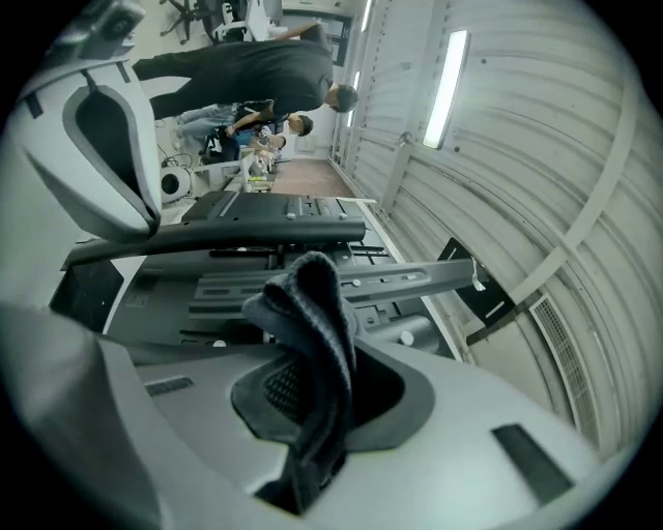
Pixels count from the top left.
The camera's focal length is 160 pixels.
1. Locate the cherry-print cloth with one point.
not visible
2. Find the cloth and give the pixel.
column 309, row 312
